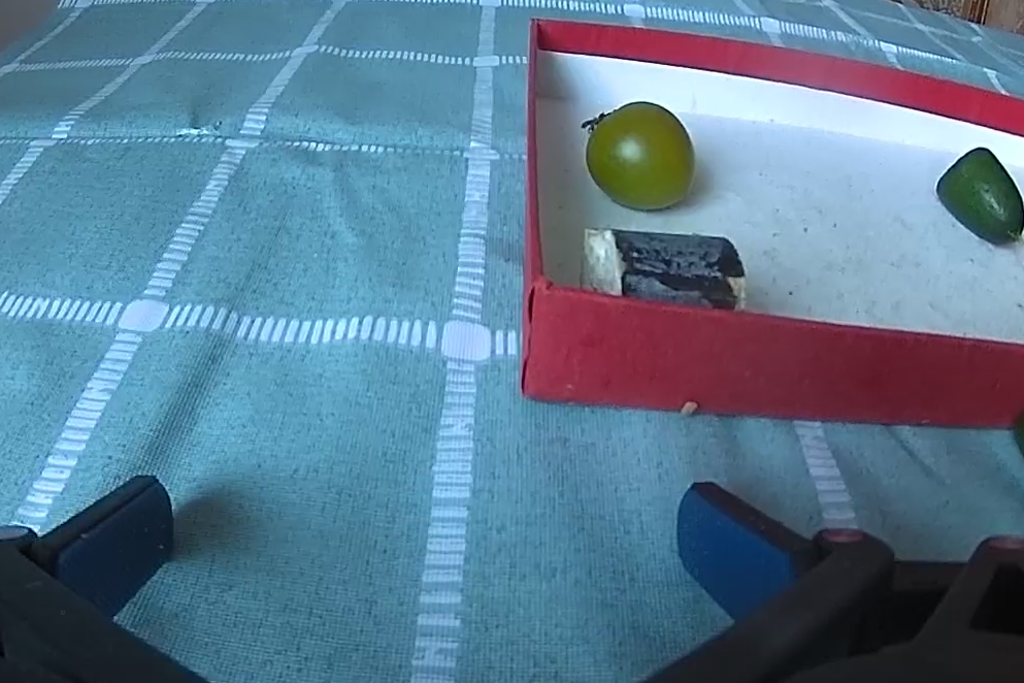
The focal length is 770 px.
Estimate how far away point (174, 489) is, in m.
0.16
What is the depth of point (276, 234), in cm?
24.2
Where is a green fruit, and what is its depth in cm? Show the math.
Location: (640, 154)
Endpoints: (636, 102), (643, 209)
Size in pixels = √((643 - 636)² + (209 - 102)²) = 107 px
Actual size ≈ 3.5 cm
Depth = focal length × actual size / size in pixels = 770 × 3.5 / 107 = 25.2 cm
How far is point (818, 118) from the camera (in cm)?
30.6
